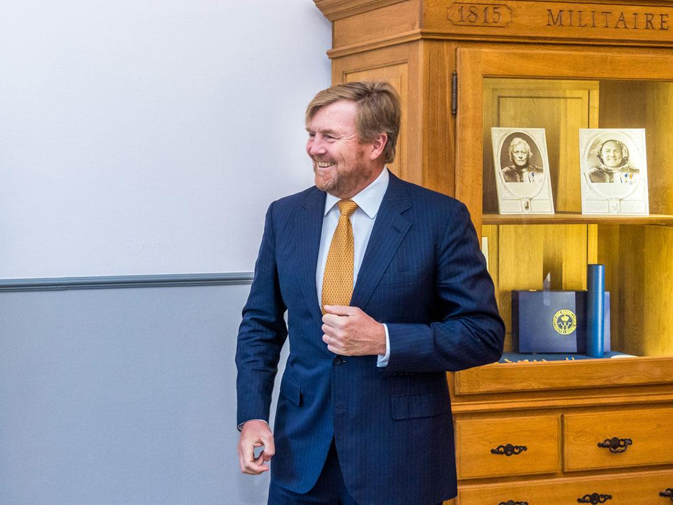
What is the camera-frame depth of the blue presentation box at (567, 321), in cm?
290.0
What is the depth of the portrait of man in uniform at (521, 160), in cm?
283.6
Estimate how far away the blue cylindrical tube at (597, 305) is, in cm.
292.2
